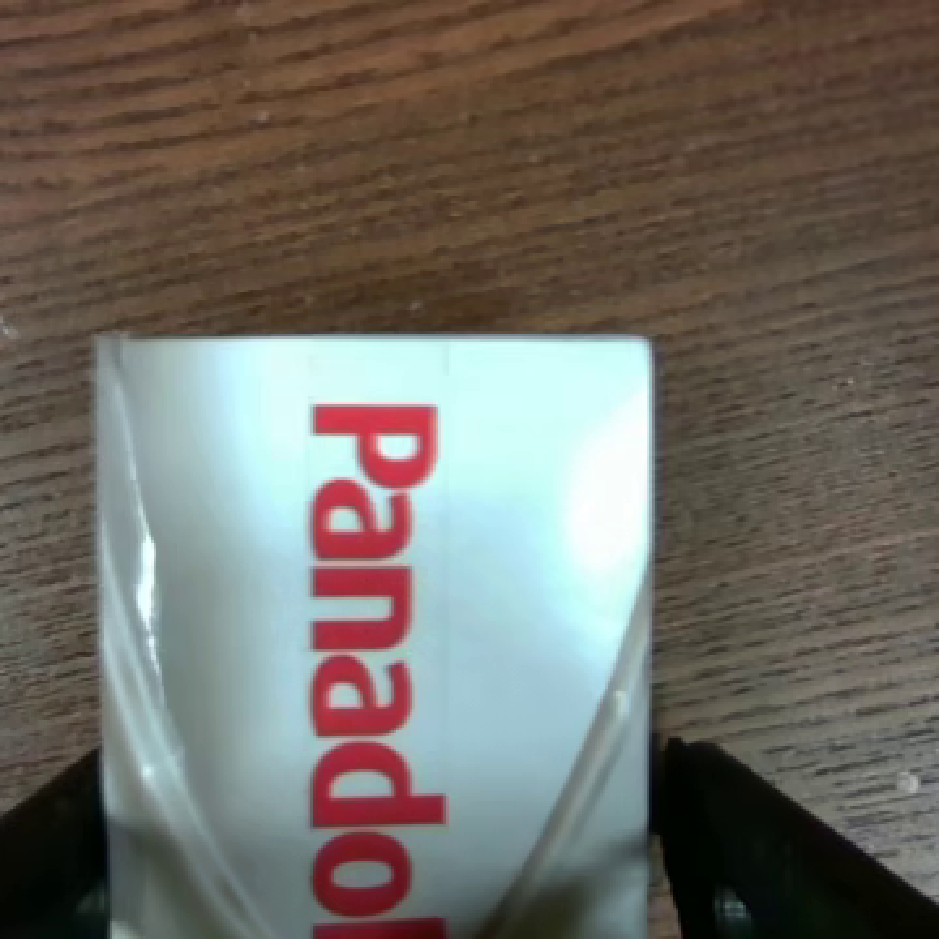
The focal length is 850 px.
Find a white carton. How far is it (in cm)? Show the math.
Location: (376, 494)
Opposite edges: (103, 637), (648, 637)
Apparent span = 648 - 103 = 545 px
Physical span ≈ 4.7 cm
Depth = focal length × physical span / apparent span = 850 × 4.7 / 545 = 7.3 cm
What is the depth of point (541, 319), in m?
0.100
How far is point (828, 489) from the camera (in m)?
0.101
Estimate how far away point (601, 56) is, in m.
0.100
